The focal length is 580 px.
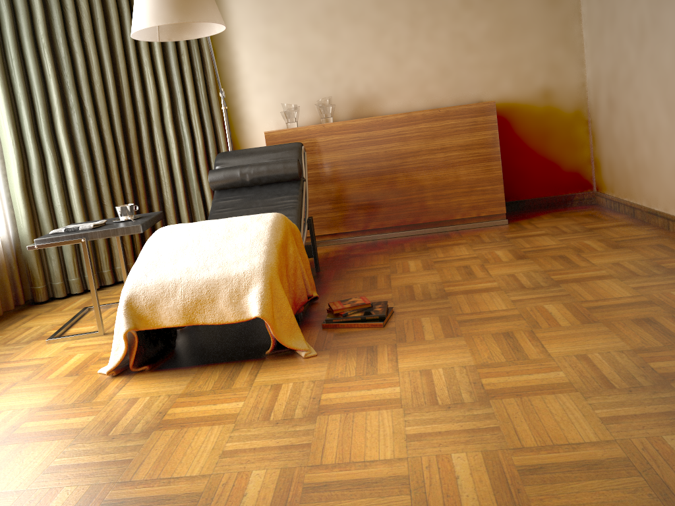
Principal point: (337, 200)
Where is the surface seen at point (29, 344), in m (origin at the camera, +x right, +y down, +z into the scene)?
(-1.53, 0.72, 2.89)

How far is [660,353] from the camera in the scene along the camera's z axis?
1.89 meters

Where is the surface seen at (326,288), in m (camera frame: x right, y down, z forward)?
(-0.06, 0.48, 3.19)

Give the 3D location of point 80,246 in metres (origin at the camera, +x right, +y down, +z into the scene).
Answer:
(-1.68, 0.30, 3.81)

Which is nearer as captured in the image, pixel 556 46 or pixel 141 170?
pixel 141 170

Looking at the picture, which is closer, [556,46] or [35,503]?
[35,503]

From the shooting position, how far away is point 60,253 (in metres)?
3.79

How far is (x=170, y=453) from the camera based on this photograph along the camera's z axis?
5.50ft

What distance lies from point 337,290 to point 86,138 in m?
2.06

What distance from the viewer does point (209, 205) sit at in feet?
14.5

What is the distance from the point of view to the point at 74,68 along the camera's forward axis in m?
3.82

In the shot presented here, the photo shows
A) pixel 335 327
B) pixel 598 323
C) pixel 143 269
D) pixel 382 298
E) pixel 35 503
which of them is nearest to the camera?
pixel 35 503

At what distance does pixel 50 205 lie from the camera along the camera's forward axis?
376 centimetres

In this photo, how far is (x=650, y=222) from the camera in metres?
3.68

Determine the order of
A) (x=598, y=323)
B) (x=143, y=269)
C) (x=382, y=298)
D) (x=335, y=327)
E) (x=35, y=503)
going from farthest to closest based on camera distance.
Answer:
(x=382, y=298) > (x=335, y=327) > (x=143, y=269) > (x=598, y=323) > (x=35, y=503)

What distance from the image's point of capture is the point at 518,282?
2.83 meters

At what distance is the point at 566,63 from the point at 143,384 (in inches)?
149

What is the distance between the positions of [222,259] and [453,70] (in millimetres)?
2878

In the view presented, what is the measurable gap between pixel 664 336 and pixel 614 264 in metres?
0.95

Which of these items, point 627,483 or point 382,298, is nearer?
point 627,483

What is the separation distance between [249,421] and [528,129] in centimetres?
350

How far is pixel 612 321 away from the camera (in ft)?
7.24

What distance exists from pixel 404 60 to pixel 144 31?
223cm
